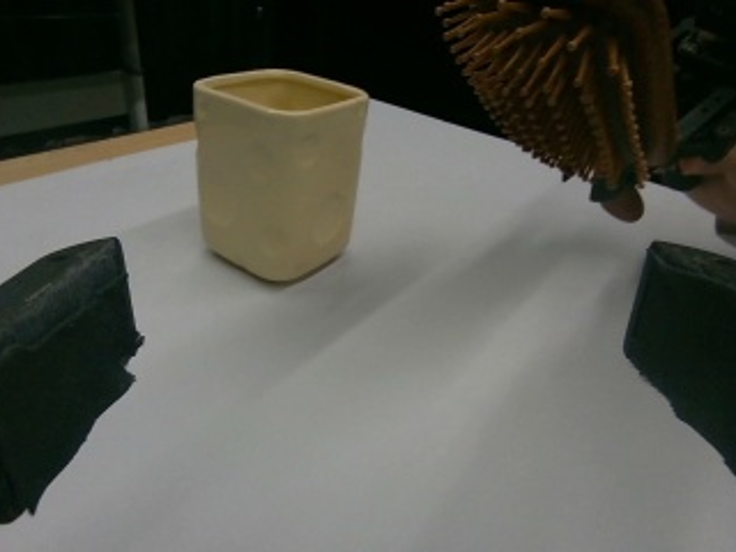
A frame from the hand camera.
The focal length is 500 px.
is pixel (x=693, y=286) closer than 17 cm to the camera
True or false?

true

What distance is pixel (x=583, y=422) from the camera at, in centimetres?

Around 25.1 cm.

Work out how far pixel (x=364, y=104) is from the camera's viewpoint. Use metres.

Depth: 0.288 m.

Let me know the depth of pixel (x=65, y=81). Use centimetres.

Around 149.5 cm.

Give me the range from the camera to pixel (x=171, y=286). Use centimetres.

Around 29.5 cm.

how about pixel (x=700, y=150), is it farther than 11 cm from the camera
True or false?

true

